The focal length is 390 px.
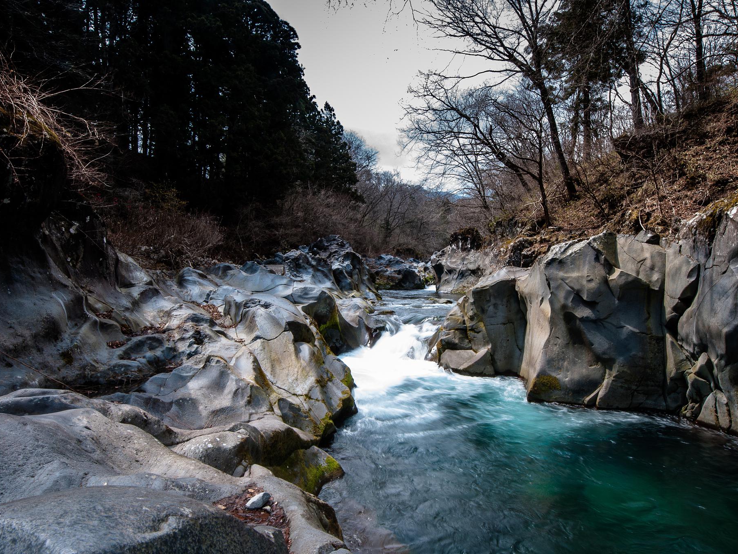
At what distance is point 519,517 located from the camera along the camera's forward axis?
12.2 ft

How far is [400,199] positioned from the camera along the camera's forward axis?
40143mm

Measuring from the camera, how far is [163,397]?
444 centimetres

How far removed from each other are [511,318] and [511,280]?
749 mm

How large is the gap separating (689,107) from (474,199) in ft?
35.4

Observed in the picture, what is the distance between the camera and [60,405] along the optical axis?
3.00 meters

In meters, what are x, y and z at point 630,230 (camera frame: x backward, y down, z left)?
(-6.51, -0.80, -4.52)

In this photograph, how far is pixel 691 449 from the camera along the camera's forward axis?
4531mm

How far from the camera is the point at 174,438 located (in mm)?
3369

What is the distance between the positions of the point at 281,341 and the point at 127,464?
362cm

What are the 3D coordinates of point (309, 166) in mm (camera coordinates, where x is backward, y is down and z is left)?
(-22164, -6264, 3346)

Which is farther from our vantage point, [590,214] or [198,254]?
[198,254]

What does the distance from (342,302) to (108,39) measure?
1492cm

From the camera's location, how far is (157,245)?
11.6m

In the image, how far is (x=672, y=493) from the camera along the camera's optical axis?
391cm

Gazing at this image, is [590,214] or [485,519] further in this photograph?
[590,214]

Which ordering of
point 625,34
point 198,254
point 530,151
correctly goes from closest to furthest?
1. point 625,34
2. point 530,151
3. point 198,254

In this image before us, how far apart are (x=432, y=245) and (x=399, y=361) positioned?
32983 millimetres

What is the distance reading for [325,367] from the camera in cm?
621

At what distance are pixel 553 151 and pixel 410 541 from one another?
11.8m

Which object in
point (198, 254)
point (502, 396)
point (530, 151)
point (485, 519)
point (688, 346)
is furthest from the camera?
point (198, 254)

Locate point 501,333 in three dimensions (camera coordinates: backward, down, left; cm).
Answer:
(-748, 109, -260)

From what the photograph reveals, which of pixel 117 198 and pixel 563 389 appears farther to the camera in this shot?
pixel 117 198
